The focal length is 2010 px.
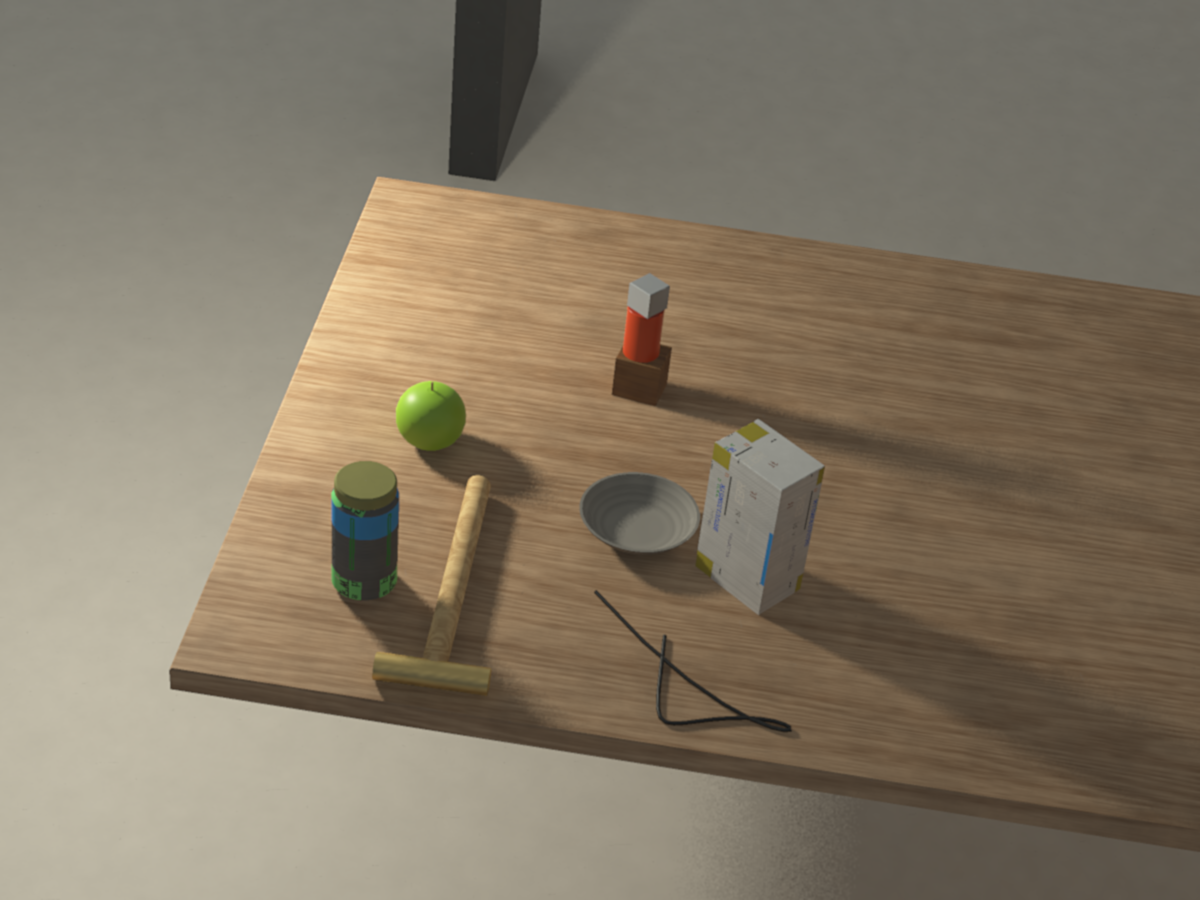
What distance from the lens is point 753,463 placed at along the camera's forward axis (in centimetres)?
195.4

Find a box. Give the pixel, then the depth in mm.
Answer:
(758, 515), 1968 mm

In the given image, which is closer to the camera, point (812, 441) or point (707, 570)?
point (707, 570)

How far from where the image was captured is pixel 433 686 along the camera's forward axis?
190.3 cm

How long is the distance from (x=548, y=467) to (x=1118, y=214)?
2.352 meters

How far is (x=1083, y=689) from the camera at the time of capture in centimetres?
198.9

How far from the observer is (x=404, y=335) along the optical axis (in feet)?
7.701

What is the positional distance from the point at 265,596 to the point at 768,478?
1.676 ft

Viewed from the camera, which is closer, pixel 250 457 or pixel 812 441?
pixel 812 441

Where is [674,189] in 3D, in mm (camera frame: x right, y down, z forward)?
(152, -533, 4106)

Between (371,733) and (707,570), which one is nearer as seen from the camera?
(707,570)

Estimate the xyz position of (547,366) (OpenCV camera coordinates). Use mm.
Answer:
(-61, -97, 2325)

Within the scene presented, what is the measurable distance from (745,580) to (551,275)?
600 mm

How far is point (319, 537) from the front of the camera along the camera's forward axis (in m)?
2.065

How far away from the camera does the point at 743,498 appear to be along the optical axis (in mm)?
1975

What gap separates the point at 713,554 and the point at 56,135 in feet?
8.094

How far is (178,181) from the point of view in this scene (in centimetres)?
396.9

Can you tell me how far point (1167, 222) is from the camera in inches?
164.24
